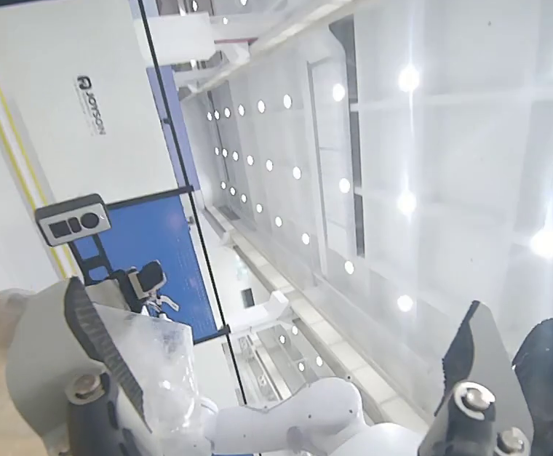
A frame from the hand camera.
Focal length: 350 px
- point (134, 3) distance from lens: 250.9 cm.
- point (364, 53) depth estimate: 499.4 cm.
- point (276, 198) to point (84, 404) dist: 726.3 cm.
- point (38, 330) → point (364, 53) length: 558.2 cm.
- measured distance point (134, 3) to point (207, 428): 278.7 cm.
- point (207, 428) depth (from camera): 55.4 cm.
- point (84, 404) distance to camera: 7.4 cm.
